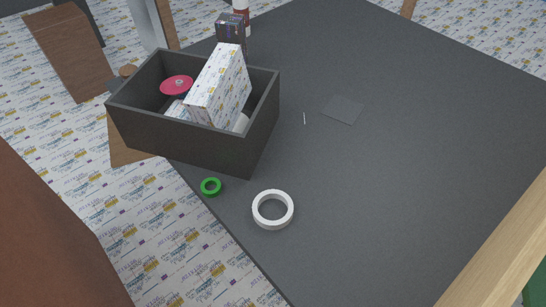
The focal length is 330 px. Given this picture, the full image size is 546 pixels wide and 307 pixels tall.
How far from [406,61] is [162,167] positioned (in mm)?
1334

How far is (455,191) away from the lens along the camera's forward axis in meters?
0.850

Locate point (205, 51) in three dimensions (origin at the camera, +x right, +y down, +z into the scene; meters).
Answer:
(-0.257, -0.390, 1.262)

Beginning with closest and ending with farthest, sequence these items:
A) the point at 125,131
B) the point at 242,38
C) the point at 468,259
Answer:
the point at 468,259
the point at 125,131
the point at 242,38

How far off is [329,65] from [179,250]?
41.39 inches

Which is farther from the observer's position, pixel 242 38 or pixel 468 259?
pixel 242 38

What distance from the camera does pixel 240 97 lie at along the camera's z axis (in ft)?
2.864

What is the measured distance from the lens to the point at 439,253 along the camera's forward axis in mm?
747

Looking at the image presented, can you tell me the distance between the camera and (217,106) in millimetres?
766

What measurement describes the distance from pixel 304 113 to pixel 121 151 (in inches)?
21.78

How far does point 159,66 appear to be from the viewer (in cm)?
99.4

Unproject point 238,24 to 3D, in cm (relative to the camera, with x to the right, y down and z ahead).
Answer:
(-10.3, -38.4, 98.5)

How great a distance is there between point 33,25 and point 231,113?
1.661 m

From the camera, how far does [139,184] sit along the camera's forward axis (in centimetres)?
176.2

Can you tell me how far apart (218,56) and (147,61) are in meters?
0.266

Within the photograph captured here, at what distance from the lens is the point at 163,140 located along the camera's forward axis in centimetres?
86.5

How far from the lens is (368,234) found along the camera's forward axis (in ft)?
2.552

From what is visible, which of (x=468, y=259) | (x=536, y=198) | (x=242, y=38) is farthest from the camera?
(x=242, y=38)

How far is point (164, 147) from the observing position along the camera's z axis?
0.887m

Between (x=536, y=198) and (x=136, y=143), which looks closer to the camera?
(x=536, y=198)

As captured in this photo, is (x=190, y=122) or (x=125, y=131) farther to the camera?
(x=125, y=131)

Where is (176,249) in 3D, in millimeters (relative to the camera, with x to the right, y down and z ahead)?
(-447, 445, 1530)

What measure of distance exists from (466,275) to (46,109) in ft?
8.030
